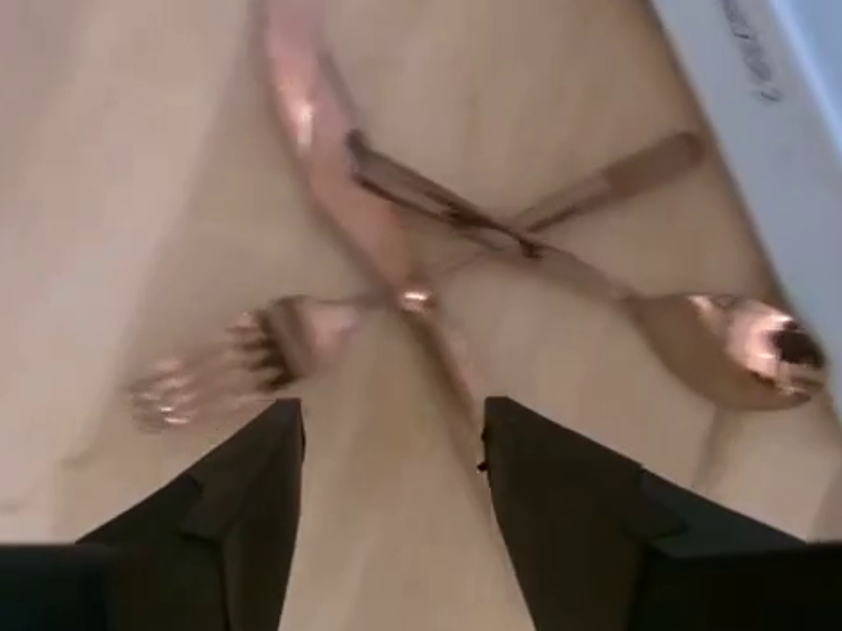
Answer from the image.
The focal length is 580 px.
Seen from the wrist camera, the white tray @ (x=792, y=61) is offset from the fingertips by 105 mm to the right.
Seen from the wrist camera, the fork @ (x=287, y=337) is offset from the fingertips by 25 mm to the left.
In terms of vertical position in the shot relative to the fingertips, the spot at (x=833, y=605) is further down.
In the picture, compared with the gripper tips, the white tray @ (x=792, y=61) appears higher.
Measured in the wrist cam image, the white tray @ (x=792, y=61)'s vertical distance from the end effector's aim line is 69 mm up.
